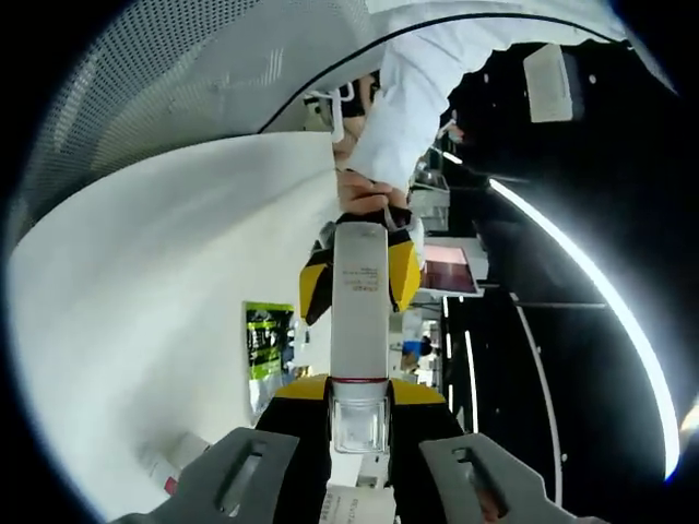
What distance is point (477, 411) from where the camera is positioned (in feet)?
11.598

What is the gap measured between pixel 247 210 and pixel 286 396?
227 mm

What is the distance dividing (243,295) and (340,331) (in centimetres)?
18.1

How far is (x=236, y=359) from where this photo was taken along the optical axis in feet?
0.713

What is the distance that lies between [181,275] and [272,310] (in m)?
0.152

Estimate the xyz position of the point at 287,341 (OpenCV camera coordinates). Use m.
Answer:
(-0.114, 0.104, 0.326)

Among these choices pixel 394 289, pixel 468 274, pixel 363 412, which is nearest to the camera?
pixel 363 412

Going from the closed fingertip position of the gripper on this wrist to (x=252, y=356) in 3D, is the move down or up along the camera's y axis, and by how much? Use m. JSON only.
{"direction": "down", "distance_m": 0.046}

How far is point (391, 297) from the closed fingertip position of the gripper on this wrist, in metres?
0.041

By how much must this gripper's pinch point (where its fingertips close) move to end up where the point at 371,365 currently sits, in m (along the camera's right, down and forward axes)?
(-0.007, -0.011, -0.023)

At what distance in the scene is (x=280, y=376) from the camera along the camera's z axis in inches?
11.66

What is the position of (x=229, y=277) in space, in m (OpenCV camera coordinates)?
(-0.142, 0.006, 0.217)

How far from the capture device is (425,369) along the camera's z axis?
15.087ft

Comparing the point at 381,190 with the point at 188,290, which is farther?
the point at 381,190

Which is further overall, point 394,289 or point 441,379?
point 441,379

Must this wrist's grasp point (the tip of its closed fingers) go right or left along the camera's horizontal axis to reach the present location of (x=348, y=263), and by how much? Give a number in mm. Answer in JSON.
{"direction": "left", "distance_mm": 19}

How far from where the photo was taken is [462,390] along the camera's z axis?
424.4 cm

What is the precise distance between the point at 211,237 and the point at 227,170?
7.6 cm

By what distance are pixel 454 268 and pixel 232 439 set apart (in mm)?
798

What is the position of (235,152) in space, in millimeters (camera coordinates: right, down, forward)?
(-144, -135, 205)

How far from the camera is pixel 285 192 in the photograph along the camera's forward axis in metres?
0.319

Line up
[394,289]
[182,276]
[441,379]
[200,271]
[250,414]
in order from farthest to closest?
[441,379] → [250,414] → [200,271] → [182,276] → [394,289]

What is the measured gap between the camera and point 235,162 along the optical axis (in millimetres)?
208

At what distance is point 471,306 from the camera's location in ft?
16.040

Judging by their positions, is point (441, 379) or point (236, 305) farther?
point (441, 379)

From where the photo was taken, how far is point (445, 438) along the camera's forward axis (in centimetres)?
5.8

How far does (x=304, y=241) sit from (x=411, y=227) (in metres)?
0.253
